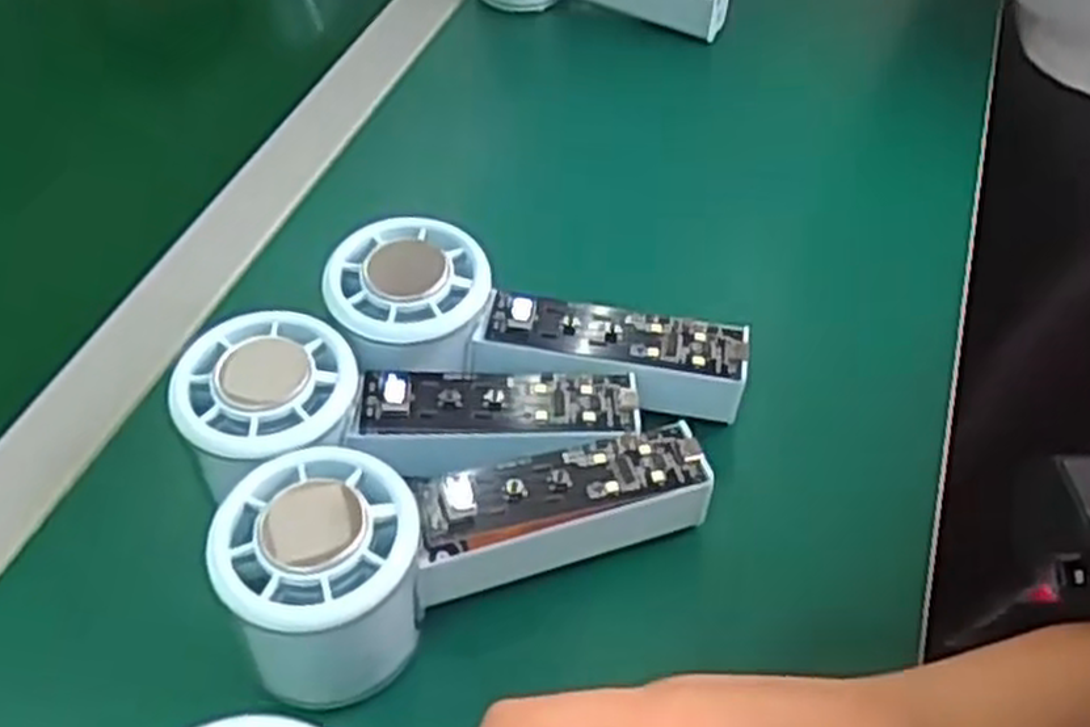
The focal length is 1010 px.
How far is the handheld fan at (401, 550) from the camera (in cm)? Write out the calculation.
Opposite edges: (248, 656), (688, 425)
Real span ≈ 15.5 cm
Apparent span = √((688 - 248)² + (656 - 425)²) = 497 px
Depth = focal length × real span / apparent span = 1010 × 15.5 / 497 = 31.5 cm
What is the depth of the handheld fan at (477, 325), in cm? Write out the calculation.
Opposite edges: (321, 279), (750, 349)
Real span ≈ 15.7 cm
Apparent span = √((750 - 321)² + (349 - 279)²) = 435 px
Depth = focal length × real span / apparent span = 1010 × 15.7 / 435 = 36.5 cm
